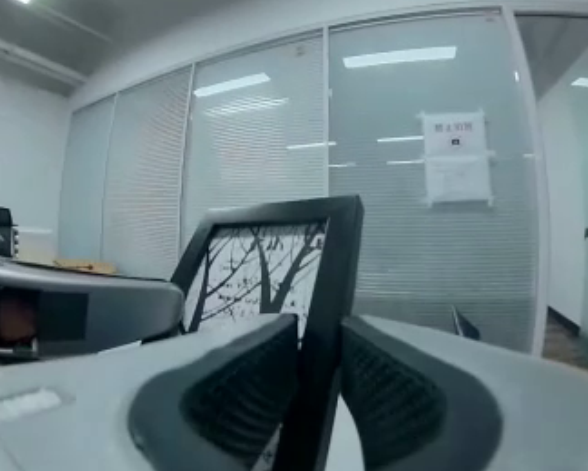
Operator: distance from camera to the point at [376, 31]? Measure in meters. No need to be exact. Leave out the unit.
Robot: 1.3
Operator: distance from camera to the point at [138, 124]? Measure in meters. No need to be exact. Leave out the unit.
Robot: 2.1
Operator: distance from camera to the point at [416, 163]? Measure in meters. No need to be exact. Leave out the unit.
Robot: 1.3
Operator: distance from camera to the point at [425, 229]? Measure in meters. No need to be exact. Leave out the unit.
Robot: 1.3
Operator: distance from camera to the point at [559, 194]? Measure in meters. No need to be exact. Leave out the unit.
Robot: 1.5
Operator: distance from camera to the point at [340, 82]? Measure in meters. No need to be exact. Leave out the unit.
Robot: 1.4
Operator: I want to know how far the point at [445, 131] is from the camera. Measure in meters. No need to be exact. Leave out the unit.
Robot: 1.2
